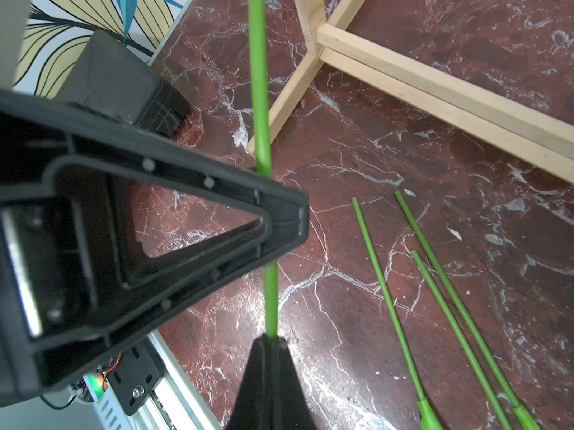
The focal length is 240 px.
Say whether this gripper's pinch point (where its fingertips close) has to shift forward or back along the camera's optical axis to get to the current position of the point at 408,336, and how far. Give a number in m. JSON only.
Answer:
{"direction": "forward", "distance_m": 0.134}

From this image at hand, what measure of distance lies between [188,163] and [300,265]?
217mm

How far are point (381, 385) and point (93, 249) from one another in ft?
0.841

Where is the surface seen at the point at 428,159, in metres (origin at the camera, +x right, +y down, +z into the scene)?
(0.136, -0.050, 0.247)

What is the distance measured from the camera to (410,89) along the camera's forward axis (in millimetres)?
239

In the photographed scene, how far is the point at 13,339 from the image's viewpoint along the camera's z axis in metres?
0.048

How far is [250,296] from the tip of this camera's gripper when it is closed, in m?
0.186

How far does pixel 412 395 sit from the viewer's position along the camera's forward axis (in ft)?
0.731

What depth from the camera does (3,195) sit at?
0.140ft

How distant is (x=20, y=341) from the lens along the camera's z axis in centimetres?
4.8

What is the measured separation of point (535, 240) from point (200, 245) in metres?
0.268

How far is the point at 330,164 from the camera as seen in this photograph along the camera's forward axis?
0.272 metres

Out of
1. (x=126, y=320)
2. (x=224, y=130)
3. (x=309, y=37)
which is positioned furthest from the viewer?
(x=224, y=130)

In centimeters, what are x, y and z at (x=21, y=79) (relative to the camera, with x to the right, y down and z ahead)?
(-39.4, -18.7, 32.1)

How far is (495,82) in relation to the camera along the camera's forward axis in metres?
0.241

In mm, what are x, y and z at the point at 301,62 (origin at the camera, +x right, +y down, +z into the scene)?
(15, -161, 273)

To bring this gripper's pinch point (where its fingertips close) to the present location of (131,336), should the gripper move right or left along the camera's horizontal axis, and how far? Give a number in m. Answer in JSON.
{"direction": "left", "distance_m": 0.034}

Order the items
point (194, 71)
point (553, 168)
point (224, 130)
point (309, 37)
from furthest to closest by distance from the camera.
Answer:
point (194, 71) > point (224, 130) > point (309, 37) > point (553, 168)

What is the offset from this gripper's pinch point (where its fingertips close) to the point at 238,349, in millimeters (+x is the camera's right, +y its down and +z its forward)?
(-48, 91, 174)

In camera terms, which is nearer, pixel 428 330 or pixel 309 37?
pixel 428 330

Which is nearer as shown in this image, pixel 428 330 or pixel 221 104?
pixel 428 330

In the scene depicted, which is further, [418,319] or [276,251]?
[418,319]

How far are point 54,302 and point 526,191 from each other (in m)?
0.310

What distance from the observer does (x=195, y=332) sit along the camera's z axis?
28.7 cm

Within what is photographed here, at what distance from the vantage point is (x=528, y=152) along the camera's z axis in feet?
0.690

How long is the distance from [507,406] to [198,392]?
0.287m

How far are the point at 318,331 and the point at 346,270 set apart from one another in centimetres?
6.4
